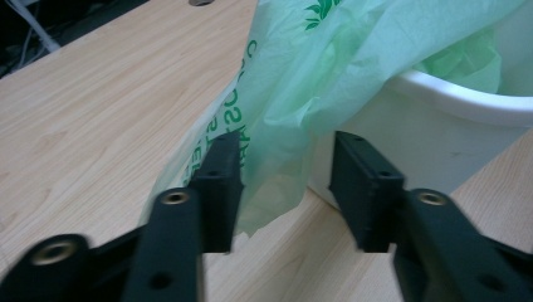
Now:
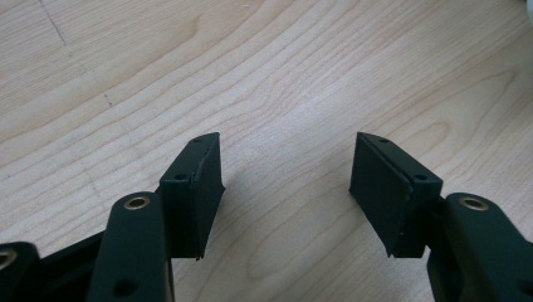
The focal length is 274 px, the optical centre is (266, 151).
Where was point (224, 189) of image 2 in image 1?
on the gripper
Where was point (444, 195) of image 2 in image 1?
on the gripper
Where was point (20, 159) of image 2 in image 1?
out of view
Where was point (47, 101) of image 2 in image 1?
out of view
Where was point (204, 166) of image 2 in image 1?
on the gripper
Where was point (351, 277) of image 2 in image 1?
out of view
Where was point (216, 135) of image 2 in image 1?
on the gripper
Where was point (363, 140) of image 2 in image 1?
on the gripper
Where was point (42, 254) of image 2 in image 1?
on the gripper
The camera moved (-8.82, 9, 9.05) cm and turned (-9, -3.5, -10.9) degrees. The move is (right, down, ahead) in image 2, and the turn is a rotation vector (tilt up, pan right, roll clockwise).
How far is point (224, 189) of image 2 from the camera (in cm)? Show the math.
Same point in image 1: it moves with the camera, so can't triangulate
Estimated depth ≈ 10.9 cm
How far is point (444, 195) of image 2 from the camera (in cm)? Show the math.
Same point in image 1: it moves with the camera, so can't triangulate
Estimated depth ≈ 10.4 cm
